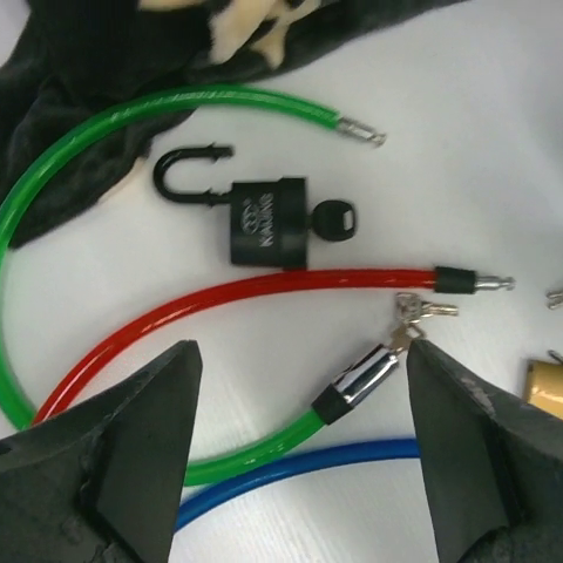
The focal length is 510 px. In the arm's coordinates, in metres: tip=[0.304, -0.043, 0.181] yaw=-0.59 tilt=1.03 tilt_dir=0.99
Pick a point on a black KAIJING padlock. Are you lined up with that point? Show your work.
Black KAIJING padlock: pixel (271, 222)
Spot straight below the gripper: (309, 351)
Offset right in the picture ≈ -0.021 m
Offset up in the picture ≈ 0.076 m
Picture right, in the arm's axes = (cos(yaw), sin(yaw)) = (cos(-0.59), sin(-0.59)) = (0.831, -0.556)
Picture up, in the arm's axes = (-sin(yaw), cos(yaw)) = (0.556, 0.831)
Move = offset right * picture right + offset up * picture up = -0.021 * (0.831, -0.556) + 0.076 * (0.556, 0.831) = (0.025, 0.075) m
New position = tip + move = (0.304, -0.043) + (0.025, 0.075) = (0.329, 0.032) m
Length of the move = sqrt(0.025^2 + 0.075^2) = 0.079 m
Lined up (within 0.02 m)? 0.079 >= 0.02, so no
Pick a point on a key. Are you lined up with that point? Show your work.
Key: pixel (413, 307)
Spot straight below the gripper: (309, 351)
Offset right in the picture ≈ 0.066 m
Offset up in the picture ≈ 0.027 m
Picture right, in the arm's axes = (cos(yaw), sin(yaw)) = (cos(-0.59), sin(-0.59)) = (0.831, -0.556)
Picture up, in the arm's axes = (-sin(yaw), cos(yaw)) = (0.556, 0.831)
Move = offset right * picture right + offset up * picture up = 0.066 * (0.831, -0.556) + 0.027 * (0.556, 0.831) = (0.070, -0.014) m
New position = tip + move = (0.304, -0.043) + (0.070, -0.014) = (0.374, -0.057) m
Length of the move = sqrt(0.070^2 + (-0.014)^2) = 0.071 m
Lined up (within 0.02 m)? 0.071 >= 0.02, so no
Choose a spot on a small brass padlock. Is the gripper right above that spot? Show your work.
Small brass padlock: pixel (562, 384)
Spot straight below the gripper: (309, 351)
Offset right in the picture ≈ 0.156 m
Offset up in the picture ≈ -0.021 m
Picture right, in the arm's axes = (cos(yaw), sin(yaw)) = (cos(-0.59), sin(-0.59)) = (0.831, -0.556)
Picture up, in the arm's axes = (-sin(yaw), cos(yaw)) = (0.556, 0.831)
Move = offset right * picture right + offset up * picture up = 0.156 * (0.831, -0.556) + (-0.021) * (0.556, 0.831) = (0.118, -0.104) m
New position = tip + move = (0.304, -0.043) + (0.118, -0.104) = (0.422, -0.147) m
Length of the move = sqrt(0.118^2 + (-0.104)^2) = 0.157 m
Lined up (within 0.02 m)? 0.157 >= 0.02, so no
